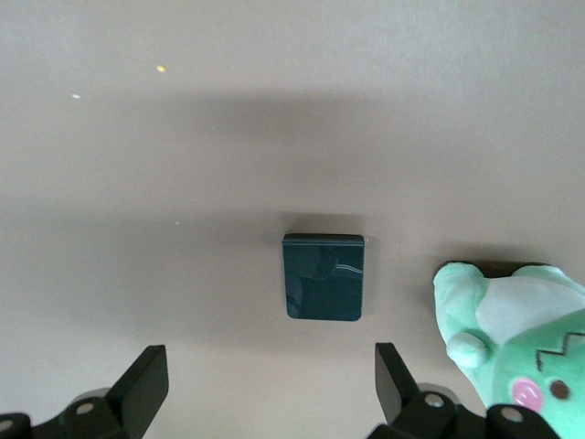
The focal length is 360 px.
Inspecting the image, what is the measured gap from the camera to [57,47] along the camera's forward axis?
28.6cm

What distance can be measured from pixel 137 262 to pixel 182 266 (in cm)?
4.8

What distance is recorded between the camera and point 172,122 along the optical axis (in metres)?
0.296

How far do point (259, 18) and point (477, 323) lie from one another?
0.871 feet

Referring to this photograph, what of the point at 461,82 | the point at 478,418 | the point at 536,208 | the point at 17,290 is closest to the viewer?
the point at 478,418

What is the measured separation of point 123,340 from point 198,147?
249 millimetres

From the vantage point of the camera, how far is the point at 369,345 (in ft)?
1.160

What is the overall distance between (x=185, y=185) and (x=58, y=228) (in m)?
0.151

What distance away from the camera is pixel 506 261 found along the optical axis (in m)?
0.299

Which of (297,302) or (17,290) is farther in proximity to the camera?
(17,290)

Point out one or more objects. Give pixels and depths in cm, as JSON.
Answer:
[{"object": "black phone", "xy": [324, 289], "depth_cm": 32.1}, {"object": "green plush toy", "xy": [511, 338], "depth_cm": 20.1}]

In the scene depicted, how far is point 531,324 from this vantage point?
202 mm

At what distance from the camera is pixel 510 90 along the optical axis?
250mm

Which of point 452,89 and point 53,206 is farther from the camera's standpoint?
point 53,206

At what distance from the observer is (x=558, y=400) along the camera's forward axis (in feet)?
0.537

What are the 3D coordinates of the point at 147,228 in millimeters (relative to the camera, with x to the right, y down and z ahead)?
(-141, 7, 339)

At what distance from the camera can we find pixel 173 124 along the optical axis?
0.297 meters

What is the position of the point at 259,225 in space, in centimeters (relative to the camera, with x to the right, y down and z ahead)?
(-3.2, 0.4, 32.2)
